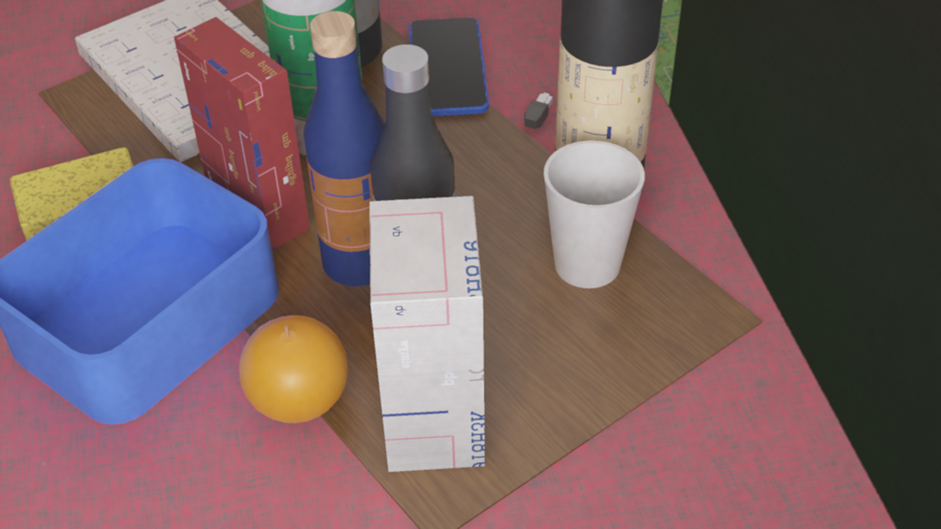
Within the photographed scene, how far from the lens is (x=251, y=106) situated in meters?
0.94

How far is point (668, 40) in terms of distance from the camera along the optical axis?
246.6cm

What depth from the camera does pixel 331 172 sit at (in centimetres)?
93.1

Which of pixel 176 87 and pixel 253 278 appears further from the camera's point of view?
pixel 176 87

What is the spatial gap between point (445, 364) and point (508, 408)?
13.3 centimetres

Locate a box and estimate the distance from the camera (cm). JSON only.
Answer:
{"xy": [244, 124], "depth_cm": 95.5}

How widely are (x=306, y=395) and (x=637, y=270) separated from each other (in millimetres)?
298

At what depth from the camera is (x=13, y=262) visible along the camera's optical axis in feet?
3.11

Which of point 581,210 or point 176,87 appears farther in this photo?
point 176,87

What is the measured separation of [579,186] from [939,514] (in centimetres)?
49.3

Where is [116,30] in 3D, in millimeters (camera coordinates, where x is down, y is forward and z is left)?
(-225, 1228, 340)

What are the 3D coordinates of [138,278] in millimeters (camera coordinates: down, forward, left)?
(11, 1023, 266)

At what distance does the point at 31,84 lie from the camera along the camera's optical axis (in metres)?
1.21

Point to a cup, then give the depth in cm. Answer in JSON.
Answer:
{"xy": [591, 228], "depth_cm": 95.3}

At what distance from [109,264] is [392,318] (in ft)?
1.17

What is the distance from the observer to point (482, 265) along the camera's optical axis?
1.03 m

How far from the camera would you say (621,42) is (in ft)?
3.12

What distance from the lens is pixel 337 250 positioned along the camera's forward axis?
39.02 inches

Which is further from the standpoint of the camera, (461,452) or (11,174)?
(11,174)
